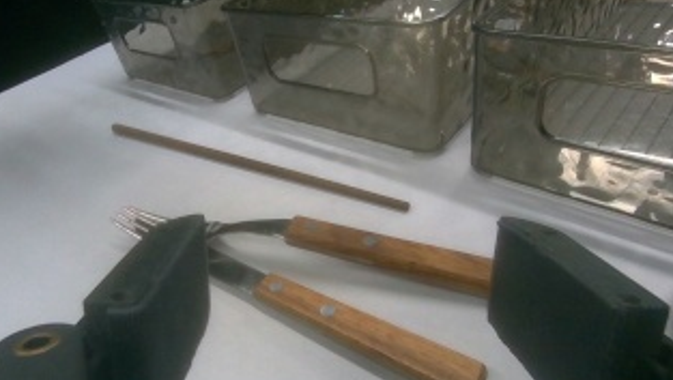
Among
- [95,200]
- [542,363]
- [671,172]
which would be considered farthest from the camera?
[95,200]

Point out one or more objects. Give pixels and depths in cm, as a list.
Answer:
- forks (368, 245): 19.8 cm

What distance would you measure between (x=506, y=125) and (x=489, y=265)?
0.07 m

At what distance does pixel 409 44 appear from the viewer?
23.2 centimetres

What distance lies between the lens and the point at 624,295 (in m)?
0.07

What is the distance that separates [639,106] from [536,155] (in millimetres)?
48

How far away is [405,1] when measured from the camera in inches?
18.70

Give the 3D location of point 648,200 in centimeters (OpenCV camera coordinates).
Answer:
(12.9, 0.5, 20.2)

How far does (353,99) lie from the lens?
10.92 inches

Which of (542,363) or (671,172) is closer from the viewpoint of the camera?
(542,363)

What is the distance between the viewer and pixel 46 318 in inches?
8.43

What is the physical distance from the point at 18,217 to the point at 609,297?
326mm

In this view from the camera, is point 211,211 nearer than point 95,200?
Yes

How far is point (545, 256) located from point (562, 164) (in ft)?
0.49

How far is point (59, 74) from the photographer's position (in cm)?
48.7

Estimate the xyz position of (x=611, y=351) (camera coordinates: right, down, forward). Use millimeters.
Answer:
(40, 23, 69)

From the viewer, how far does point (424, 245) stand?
197 millimetres

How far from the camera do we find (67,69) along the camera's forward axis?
0.49 m
